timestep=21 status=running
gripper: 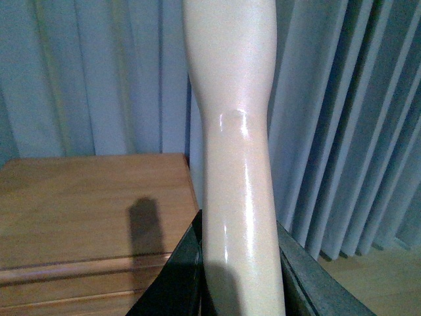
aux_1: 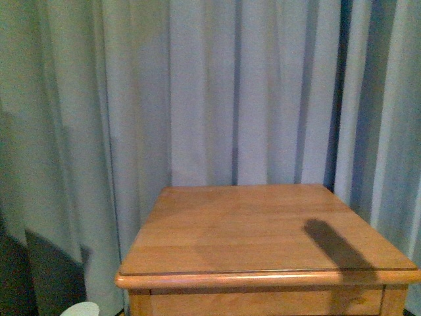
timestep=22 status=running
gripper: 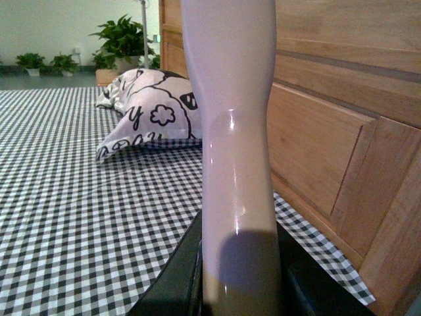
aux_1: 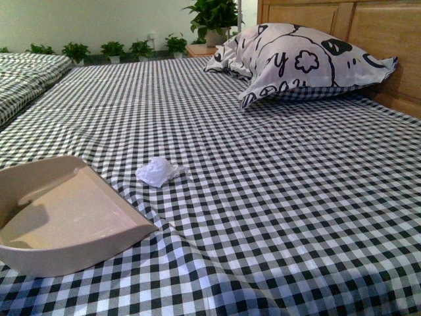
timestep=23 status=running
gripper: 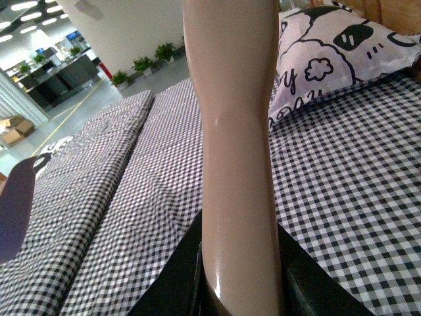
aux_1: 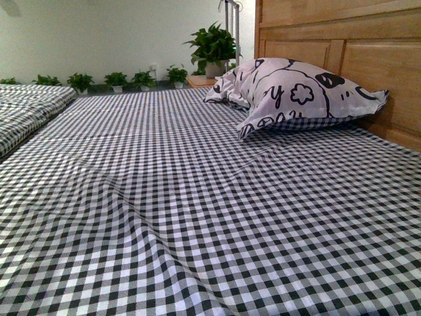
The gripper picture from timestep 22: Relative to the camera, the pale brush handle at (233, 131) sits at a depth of 8.7 centimetres.
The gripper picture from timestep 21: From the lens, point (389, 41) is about 75.0 centimetres away.
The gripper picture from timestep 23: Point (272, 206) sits 7.9 centimetres from the camera.
